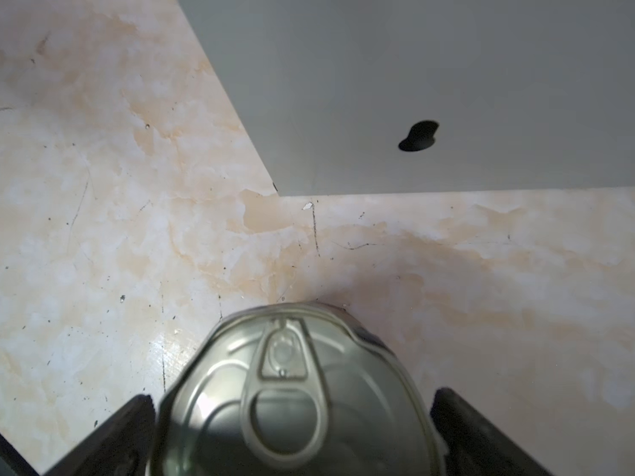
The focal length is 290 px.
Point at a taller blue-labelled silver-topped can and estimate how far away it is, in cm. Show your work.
Position in the image: (293, 417)
Opposite edges: (160, 406), (423, 406)
Apparent size = 423 - 160 = 263 px
Physical size: about 7.0 cm
Depth = focal length * physical size / apparent size = 290 * 7.0 / 263 = 7.7 cm
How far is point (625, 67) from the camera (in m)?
0.083
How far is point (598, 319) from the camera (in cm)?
15.6
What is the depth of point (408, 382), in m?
0.072
